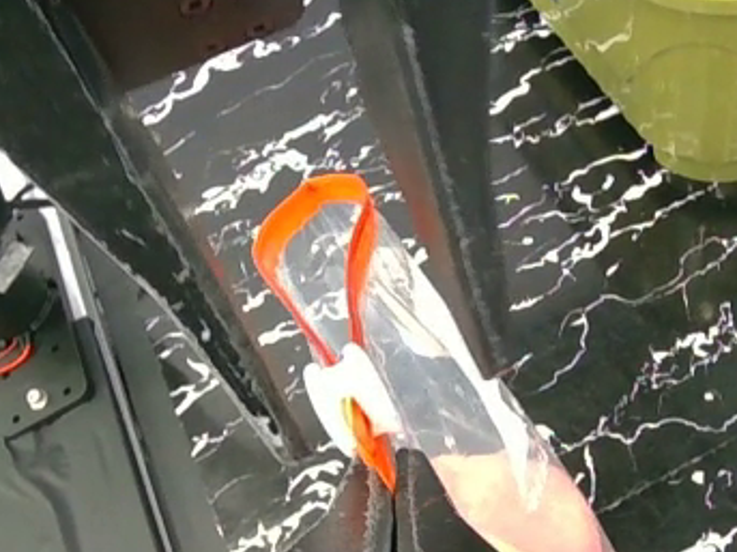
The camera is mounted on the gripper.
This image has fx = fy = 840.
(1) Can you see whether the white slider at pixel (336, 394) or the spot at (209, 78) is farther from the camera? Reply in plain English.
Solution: The spot at (209, 78) is more distant.
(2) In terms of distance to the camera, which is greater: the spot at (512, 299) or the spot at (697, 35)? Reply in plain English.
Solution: The spot at (512, 299), it's more distant.
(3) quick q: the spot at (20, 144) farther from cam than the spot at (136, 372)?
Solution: No.
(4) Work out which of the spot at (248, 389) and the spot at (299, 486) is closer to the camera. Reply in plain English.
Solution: Closer: the spot at (248, 389)
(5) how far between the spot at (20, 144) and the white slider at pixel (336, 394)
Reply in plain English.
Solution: About 5.6 centimeters apart.
